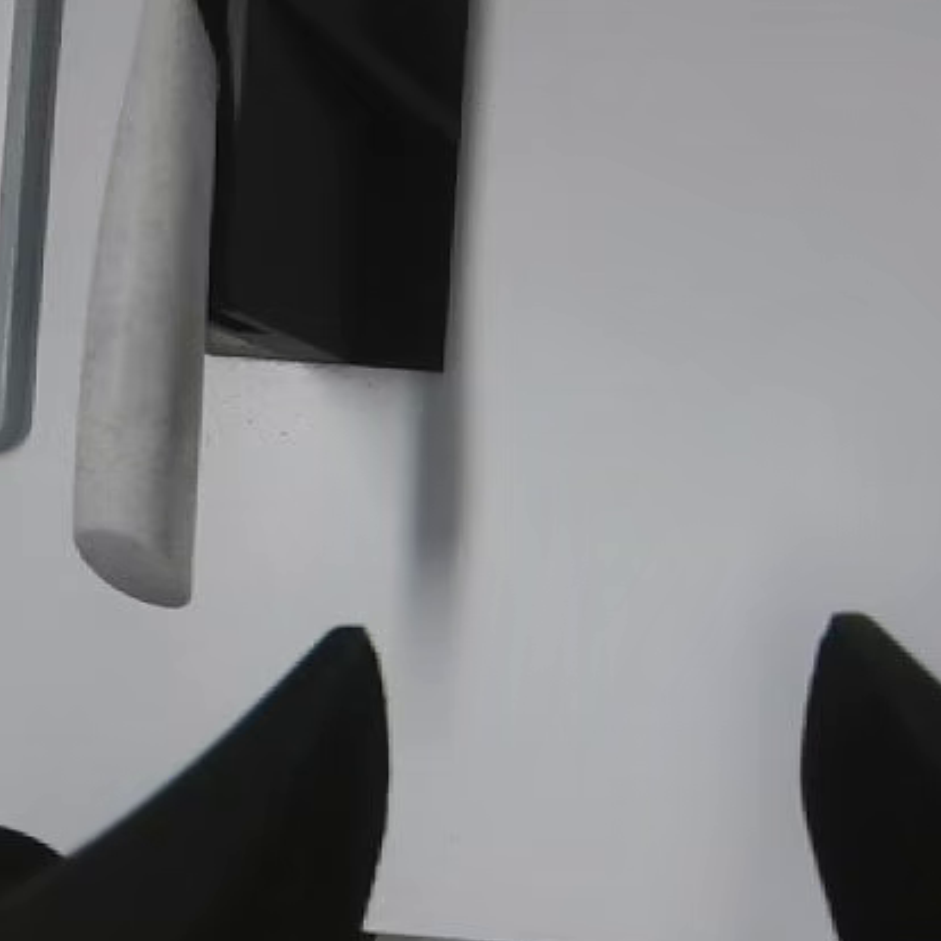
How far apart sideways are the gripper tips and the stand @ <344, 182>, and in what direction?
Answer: Left 7.0 cm.
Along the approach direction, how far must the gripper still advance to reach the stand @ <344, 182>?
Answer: ~24.0 cm.
